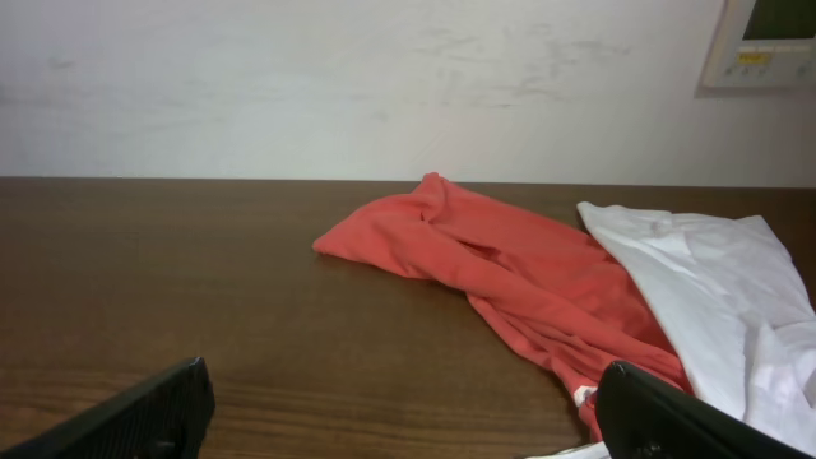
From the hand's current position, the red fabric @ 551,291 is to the right.
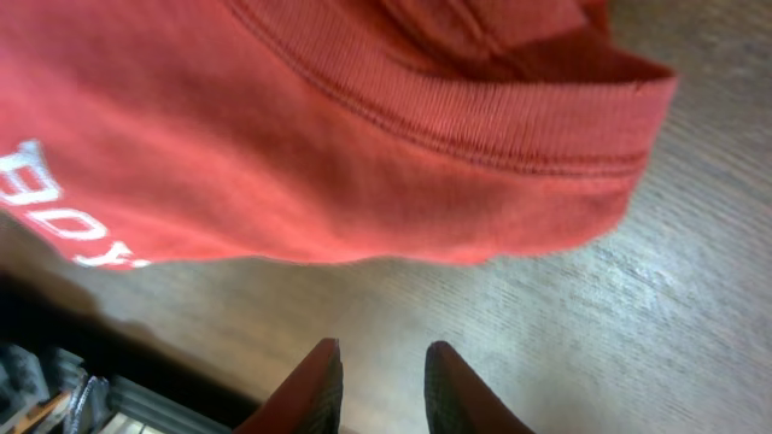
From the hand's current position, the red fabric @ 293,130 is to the left.
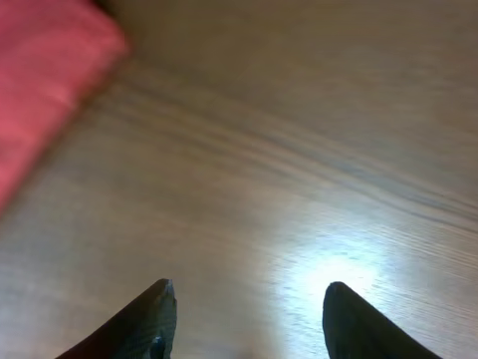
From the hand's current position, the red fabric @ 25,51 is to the left.
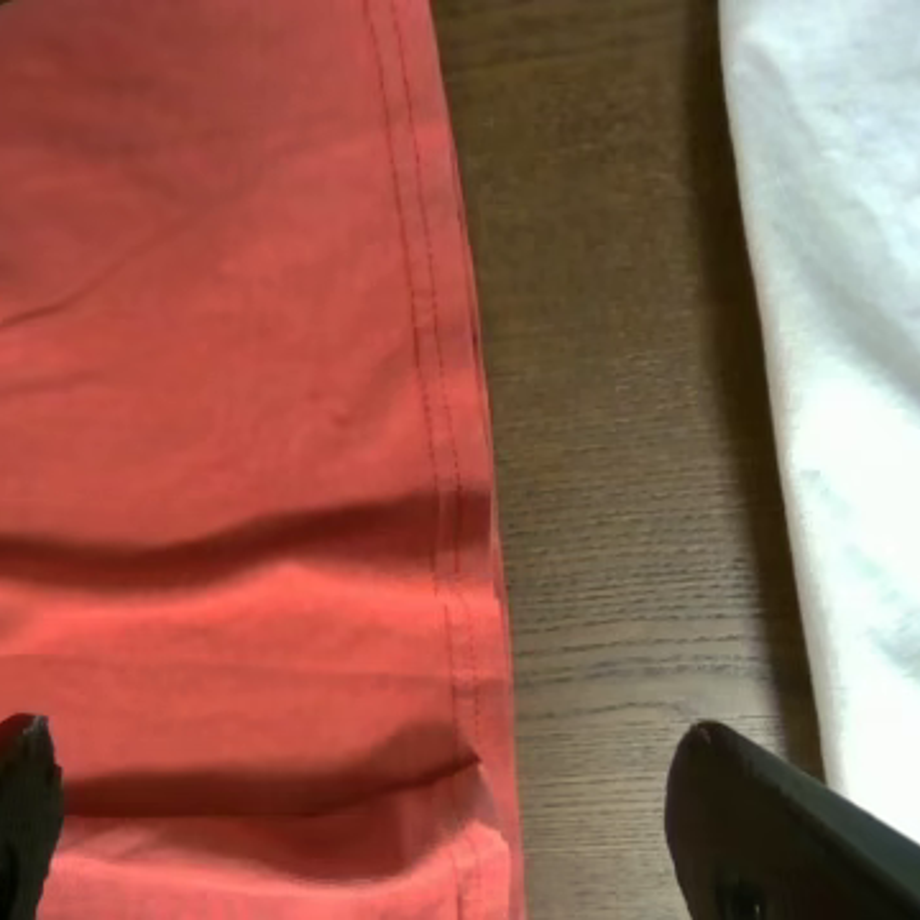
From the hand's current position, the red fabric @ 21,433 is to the left.
